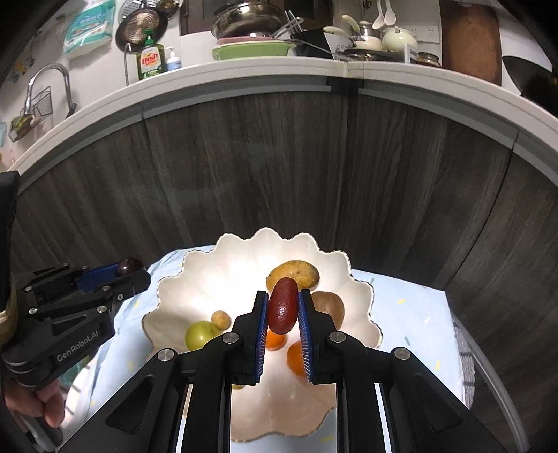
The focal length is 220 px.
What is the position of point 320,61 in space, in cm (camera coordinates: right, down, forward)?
(7.7, -36.5, 32.1)

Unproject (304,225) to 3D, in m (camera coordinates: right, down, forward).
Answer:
(0.064, -0.043, 0.620)

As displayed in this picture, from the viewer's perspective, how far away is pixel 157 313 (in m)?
0.236

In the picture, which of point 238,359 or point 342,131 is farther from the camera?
point 342,131

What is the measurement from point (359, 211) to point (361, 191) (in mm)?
56

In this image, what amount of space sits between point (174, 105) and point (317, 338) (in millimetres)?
421

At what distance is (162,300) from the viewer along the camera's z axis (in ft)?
0.826

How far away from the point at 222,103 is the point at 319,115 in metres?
0.218

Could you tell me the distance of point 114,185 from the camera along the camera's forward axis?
0.335 m

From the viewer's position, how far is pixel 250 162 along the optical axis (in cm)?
44.0

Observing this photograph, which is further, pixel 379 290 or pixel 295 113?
pixel 295 113

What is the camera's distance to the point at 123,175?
0.334 m

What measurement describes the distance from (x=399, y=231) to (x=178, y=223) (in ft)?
1.632

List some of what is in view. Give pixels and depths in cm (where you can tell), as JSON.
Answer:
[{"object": "reddish-brown oval fruit", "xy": [283, 309], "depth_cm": 10.8}, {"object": "small tan fruit", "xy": [221, 320], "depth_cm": 26.2}, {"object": "dish soap bottle", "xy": [150, 59]}]

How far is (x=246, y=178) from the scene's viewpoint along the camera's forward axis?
18.18 inches

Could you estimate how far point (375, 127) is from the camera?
1.236ft

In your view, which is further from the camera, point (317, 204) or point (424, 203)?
point (317, 204)

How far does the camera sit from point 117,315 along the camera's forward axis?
10.79 inches
